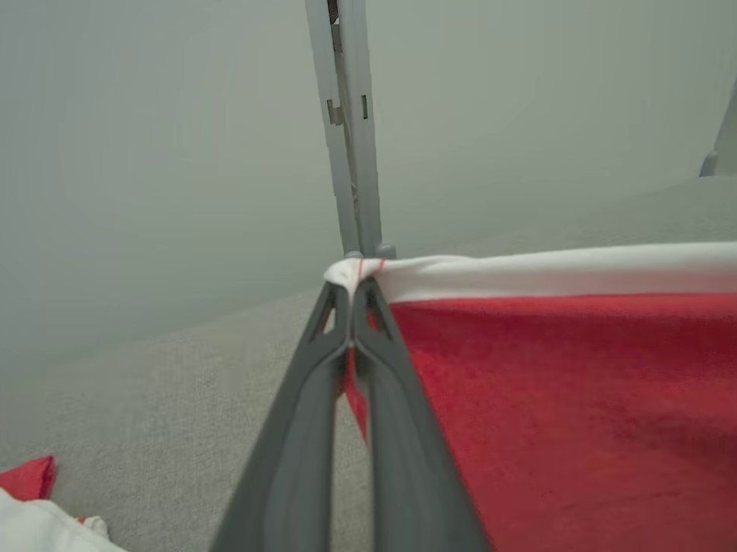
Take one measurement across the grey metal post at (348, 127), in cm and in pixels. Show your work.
Real size ~ 7.8 cm
Endpoints: (325, 129), (374, 125)
Size in pixels = sqrt((374 - 325)**2 + (129 - 125)**2) = 49 px
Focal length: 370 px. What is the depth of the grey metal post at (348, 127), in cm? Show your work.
Depth = focal length * real size / size in pixels = 370 * 7.8 / 49 = 58.9 cm
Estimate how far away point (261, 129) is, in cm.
53.1
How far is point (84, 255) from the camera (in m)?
0.530
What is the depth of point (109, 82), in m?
0.449
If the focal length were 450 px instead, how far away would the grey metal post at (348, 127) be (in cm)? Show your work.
Depth = focal length * real size / size in pixels = 450 * 7.8 / 49 = 71.6 cm
